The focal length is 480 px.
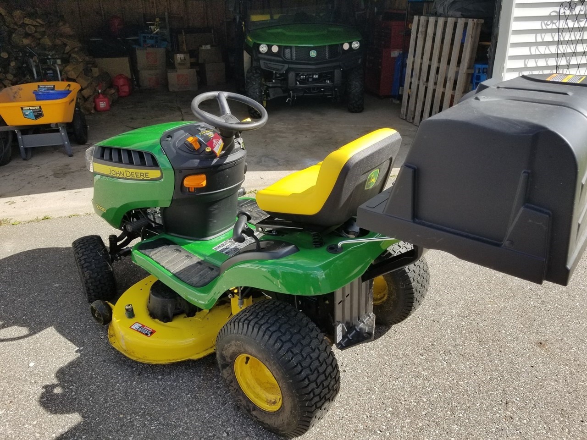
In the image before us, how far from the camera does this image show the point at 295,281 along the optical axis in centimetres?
186

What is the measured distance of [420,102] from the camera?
6.78 metres

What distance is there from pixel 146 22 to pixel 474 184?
1108 centimetres

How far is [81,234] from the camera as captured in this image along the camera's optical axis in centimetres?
402

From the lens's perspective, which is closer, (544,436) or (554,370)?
(544,436)

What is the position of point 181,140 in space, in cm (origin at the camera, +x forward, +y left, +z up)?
(263, 61, 43)

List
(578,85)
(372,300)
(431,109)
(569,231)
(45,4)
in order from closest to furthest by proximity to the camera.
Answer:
(569,231)
(578,85)
(372,300)
(431,109)
(45,4)

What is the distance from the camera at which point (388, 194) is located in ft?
5.74

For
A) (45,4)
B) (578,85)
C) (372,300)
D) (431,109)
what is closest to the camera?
(578,85)

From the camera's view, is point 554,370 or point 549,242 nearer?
point 549,242

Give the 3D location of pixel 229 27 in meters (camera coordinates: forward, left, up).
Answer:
(11.18, 1.48, 4.44)

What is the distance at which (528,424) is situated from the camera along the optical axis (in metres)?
2.16

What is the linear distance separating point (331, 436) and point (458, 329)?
1083 mm

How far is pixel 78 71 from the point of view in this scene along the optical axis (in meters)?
7.93

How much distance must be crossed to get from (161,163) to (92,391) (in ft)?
3.93

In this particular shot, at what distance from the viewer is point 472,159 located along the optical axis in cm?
137

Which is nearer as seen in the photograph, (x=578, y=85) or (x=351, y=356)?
(x=578, y=85)

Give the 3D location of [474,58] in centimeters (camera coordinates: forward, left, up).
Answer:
(599, -224, 200)

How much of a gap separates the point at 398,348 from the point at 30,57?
7.66m

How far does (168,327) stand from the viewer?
2.53 metres

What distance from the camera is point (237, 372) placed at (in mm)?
2160

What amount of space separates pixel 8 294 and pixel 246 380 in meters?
2.01

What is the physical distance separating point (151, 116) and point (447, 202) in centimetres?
699
